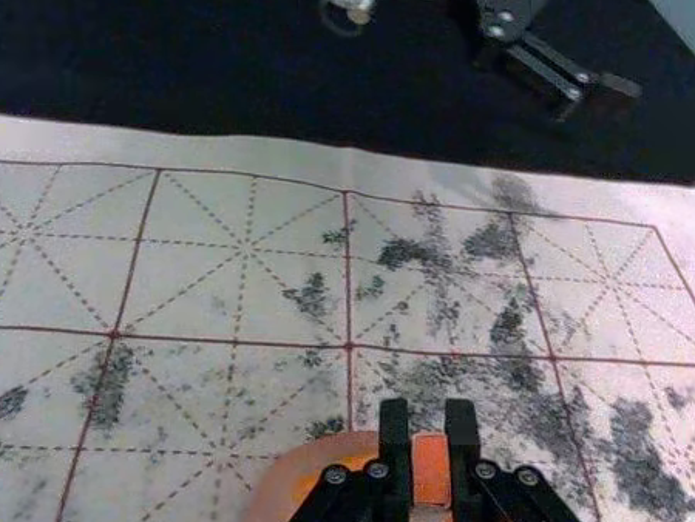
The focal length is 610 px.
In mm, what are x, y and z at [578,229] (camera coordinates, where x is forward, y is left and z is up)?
(351, -137, 19)

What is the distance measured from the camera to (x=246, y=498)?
8.97 inches

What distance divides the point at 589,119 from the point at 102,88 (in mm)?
331

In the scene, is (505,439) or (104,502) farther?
(505,439)

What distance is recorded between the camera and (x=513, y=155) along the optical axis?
15.29 inches

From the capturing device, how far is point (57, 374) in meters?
0.248

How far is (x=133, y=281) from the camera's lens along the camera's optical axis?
0.280 meters

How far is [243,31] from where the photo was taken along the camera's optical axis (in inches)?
17.01

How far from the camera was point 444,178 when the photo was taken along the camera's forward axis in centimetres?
36.1

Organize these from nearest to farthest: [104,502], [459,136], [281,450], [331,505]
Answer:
1. [331,505]
2. [104,502]
3. [281,450]
4. [459,136]

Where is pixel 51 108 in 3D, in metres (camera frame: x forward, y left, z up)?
(0.350, 0.166, 0.086)

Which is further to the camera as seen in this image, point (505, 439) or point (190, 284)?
point (190, 284)

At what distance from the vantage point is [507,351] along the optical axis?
11.29 inches

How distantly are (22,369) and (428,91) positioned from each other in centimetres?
29.8

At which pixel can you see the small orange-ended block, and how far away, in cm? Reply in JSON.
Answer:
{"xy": [431, 473], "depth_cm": 15.4}

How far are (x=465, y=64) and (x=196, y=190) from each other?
24.4 cm

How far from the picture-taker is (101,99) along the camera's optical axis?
360mm

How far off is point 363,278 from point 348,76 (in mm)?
178
